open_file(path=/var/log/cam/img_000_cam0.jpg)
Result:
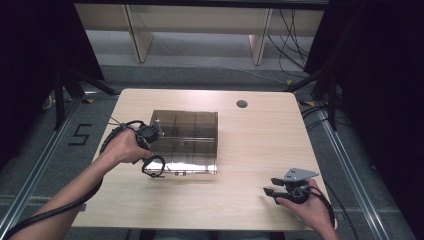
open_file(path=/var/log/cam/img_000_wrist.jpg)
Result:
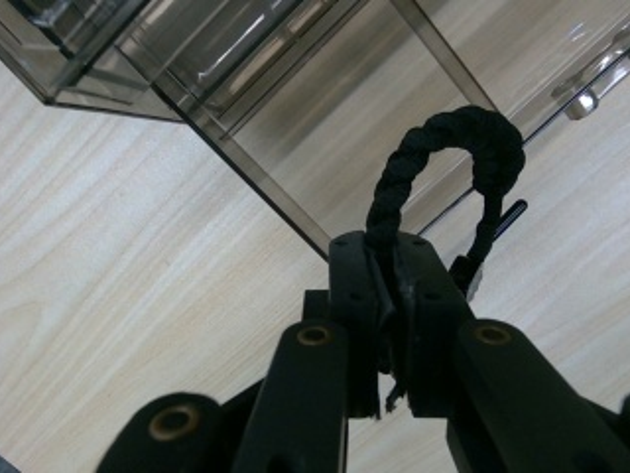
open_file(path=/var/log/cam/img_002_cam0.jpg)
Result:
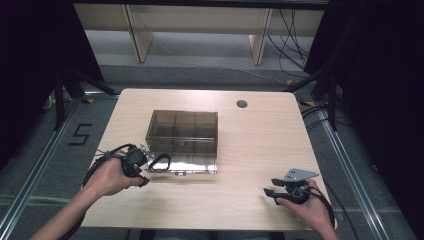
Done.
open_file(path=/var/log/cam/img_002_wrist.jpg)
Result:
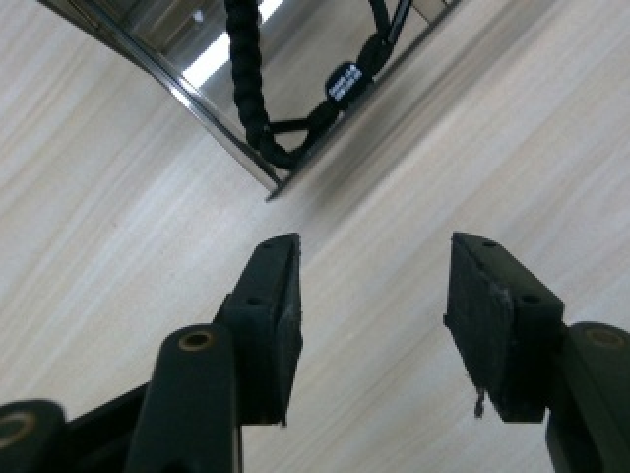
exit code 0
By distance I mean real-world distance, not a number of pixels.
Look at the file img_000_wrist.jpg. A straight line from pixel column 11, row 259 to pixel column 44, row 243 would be 0.7 inches long.
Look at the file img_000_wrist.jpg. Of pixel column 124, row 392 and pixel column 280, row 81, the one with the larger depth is pixel column 124, row 392.
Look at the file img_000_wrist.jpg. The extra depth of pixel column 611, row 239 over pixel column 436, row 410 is 4.5 inches.
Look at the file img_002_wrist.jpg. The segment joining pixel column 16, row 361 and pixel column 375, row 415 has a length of 6.3 inches.
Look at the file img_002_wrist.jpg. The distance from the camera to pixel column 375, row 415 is 7.1 inches.
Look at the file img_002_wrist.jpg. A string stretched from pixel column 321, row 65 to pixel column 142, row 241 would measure 4.2 inches.
